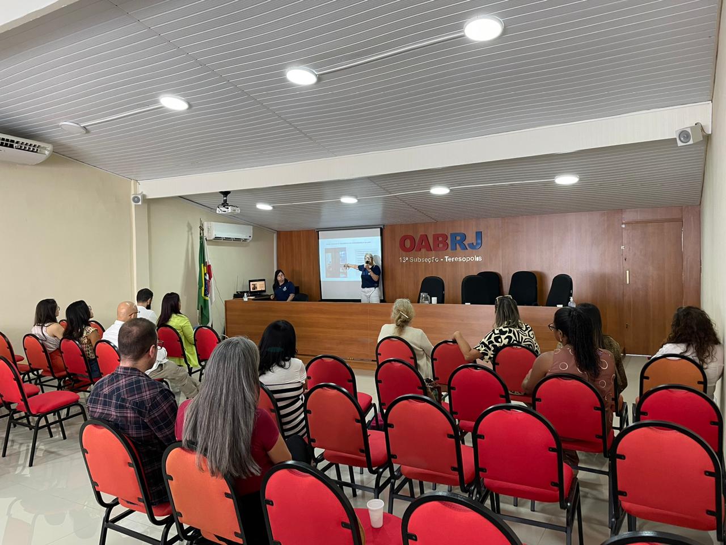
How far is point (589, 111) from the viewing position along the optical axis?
4.23m

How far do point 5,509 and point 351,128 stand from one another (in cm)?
435

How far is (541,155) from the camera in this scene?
5.02 metres

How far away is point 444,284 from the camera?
873cm

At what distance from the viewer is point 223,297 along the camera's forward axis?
9172 mm

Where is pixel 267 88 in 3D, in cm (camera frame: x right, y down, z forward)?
(-87, -167, 411)

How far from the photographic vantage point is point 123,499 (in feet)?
7.22

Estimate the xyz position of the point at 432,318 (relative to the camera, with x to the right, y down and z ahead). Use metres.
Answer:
(1.04, 0.69, 6.77)

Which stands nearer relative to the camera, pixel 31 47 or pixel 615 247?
pixel 31 47

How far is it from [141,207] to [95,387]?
5.70 m

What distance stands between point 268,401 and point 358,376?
392 centimetres

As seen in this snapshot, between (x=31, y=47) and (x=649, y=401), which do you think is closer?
(x=649, y=401)

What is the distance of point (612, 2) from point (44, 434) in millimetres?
5867

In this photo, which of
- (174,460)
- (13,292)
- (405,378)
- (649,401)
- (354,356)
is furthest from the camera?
(354,356)

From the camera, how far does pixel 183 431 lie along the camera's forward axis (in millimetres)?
1822

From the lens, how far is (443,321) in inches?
263

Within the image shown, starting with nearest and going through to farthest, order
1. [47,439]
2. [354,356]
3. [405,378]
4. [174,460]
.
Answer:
[174,460], [405,378], [47,439], [354,356]

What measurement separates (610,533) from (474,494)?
2.47 ft

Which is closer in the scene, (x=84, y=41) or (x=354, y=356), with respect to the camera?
(x=84, y=41)

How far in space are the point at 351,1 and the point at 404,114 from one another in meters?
1.70

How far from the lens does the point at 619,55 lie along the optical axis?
3.31m

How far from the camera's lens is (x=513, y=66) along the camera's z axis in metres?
3.50

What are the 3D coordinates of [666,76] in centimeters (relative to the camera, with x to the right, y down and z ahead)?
(241, -155, 357)
